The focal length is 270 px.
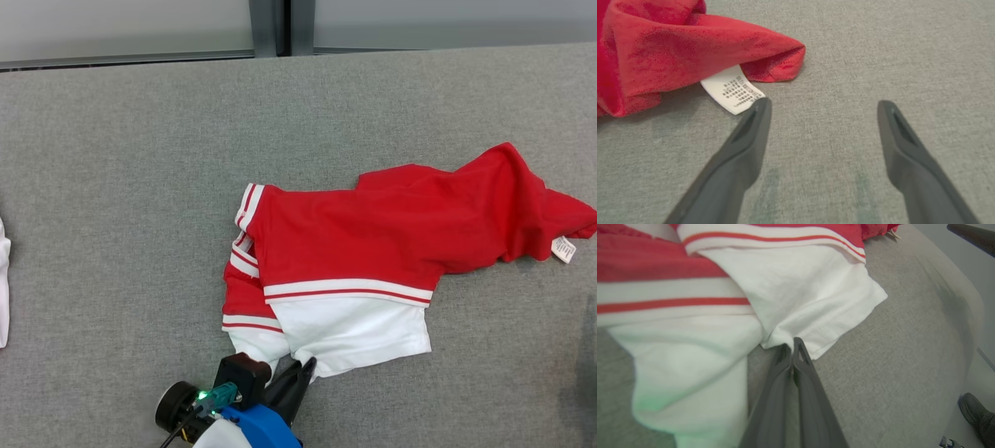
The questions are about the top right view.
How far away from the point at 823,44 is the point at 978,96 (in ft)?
0.382

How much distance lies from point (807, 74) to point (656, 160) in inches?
4.00

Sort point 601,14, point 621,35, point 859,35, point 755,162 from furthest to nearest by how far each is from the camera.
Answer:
1. point 859,35
2. point 601,14
3. point 621,35
4. point 755,162

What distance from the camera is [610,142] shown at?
16.0 centimetres

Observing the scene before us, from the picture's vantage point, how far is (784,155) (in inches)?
5.93

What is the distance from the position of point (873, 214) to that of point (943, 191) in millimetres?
67

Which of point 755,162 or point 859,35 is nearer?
point 755,162

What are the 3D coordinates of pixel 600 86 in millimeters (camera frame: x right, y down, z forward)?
(-101, -13, 148)

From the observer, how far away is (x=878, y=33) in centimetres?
21.1

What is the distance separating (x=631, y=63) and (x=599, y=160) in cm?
6.0

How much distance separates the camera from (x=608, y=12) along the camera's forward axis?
0.131 m

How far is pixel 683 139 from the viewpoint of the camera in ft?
0.520

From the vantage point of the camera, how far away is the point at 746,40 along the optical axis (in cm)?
15.6

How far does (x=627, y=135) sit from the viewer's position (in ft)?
0.530

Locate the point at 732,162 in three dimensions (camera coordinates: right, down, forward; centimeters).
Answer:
(-1.8, 1.4, 7.8)

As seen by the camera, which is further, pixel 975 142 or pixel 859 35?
pixel 859 35

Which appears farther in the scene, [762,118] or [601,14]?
[601,14]

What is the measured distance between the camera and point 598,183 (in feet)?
0.481

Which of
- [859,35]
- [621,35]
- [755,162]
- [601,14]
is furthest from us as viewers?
[859,35]

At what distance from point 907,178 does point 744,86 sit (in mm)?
120

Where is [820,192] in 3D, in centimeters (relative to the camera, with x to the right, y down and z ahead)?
(1.2, 4.0, 13.8)

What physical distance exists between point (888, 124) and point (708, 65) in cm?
10.7

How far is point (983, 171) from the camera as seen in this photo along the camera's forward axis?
0.452 feet
